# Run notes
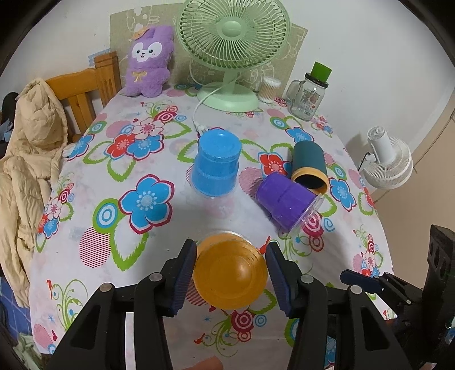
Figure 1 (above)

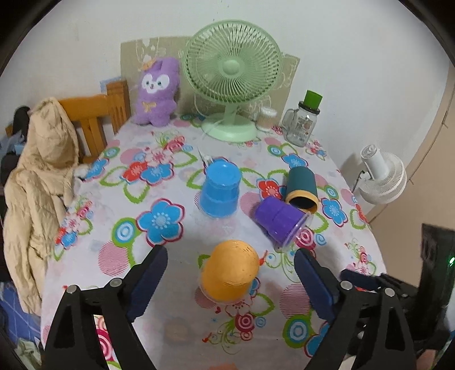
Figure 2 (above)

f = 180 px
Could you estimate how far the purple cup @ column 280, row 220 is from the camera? 0.253m
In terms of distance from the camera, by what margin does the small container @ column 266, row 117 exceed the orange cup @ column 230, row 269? 0.352m
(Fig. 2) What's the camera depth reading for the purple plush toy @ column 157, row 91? 0.404m
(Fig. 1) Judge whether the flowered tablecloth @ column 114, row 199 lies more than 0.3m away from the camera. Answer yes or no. no
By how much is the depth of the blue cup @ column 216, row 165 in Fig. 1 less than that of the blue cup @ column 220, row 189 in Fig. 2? 0.047m
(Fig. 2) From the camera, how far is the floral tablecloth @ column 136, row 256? 0.232m
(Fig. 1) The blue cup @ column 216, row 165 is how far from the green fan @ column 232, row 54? 0.244m
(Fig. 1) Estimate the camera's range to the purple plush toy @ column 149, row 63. 0.315m
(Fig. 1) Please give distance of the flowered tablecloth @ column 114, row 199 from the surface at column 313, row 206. 0.281m
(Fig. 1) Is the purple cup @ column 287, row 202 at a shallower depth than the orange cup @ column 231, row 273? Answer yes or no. no
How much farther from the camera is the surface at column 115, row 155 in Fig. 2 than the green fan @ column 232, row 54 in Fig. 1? 0.116m
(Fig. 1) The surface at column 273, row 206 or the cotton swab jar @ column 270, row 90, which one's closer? the surface at column 273, row 206
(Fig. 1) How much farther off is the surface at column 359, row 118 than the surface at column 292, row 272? 0.488m
